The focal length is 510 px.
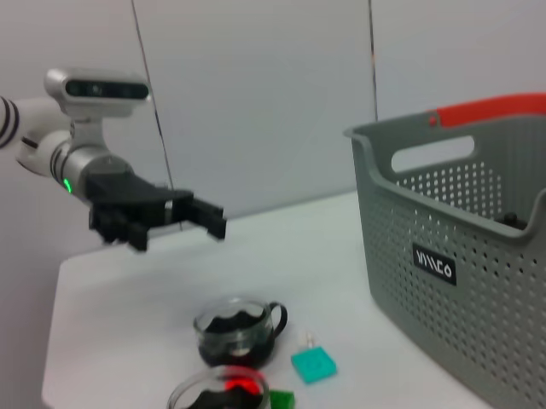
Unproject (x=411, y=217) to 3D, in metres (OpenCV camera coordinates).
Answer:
(0.114, 0.010, 0.441)

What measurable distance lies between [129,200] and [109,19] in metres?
0.453

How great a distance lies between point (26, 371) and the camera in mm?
896

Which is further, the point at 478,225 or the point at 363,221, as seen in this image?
the point at 363,221

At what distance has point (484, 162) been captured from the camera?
62.4cm

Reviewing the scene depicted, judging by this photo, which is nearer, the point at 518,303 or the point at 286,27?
the point at 518,303

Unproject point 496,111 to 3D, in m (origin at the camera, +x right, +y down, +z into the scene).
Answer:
(0.255, -0.111, 0.611)

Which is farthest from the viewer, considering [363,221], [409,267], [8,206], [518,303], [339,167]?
[339,167]

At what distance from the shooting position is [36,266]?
849mm

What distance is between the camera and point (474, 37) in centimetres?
86.9

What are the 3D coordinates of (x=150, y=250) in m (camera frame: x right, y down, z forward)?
(-0.205, 0.072, 0.830)

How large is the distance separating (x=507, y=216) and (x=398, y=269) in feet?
0.719

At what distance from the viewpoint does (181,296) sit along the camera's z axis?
660 mm

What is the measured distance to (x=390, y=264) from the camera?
507mm

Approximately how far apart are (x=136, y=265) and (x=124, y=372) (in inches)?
10.96

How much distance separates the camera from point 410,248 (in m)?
0.457

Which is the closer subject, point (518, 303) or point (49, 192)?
point (518, 303)

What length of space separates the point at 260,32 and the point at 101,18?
0.248 meters

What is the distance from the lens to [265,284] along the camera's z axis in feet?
2.159

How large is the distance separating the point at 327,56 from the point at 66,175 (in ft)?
1.723

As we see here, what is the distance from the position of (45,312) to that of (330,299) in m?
0.533

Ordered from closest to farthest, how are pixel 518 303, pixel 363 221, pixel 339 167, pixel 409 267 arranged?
pixel 518 303
pixel 409 267
pixel 363 221
pixel 339 167

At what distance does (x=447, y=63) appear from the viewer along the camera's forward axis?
0.869 m
